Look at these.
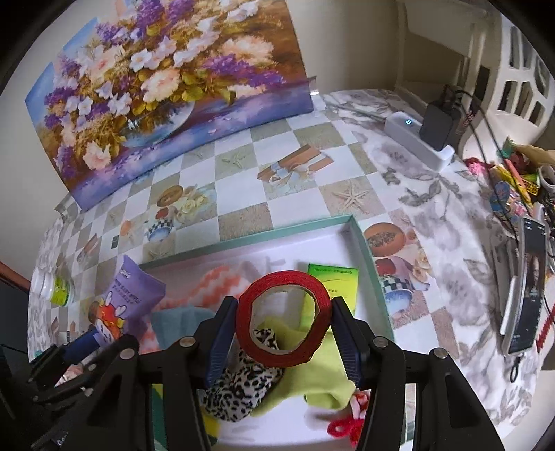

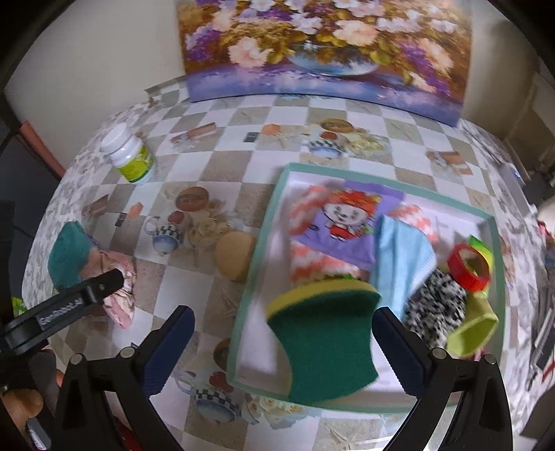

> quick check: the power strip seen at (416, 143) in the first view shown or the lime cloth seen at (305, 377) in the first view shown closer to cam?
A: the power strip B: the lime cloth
B
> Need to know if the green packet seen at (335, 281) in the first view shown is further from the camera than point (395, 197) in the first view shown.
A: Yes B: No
B
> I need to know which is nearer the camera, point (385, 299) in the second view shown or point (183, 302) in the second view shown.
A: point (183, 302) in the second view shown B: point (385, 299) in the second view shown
B
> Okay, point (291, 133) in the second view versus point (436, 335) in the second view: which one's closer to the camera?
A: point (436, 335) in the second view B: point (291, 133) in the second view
A
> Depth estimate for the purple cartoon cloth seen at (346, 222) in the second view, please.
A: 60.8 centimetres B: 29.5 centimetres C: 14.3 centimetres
C
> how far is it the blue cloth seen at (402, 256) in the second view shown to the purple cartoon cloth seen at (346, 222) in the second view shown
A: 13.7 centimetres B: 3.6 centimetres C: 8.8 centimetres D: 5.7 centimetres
D
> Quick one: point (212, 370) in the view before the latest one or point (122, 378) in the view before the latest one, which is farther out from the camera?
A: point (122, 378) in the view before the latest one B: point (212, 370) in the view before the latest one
B
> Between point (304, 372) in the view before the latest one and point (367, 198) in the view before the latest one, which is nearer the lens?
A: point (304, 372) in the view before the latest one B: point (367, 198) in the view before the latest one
A
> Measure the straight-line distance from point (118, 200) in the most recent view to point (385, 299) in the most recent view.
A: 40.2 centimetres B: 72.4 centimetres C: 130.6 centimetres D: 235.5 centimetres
A
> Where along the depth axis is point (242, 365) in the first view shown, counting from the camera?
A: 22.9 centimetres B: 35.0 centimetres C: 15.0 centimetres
C
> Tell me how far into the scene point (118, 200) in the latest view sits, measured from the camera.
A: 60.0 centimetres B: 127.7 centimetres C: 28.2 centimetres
C
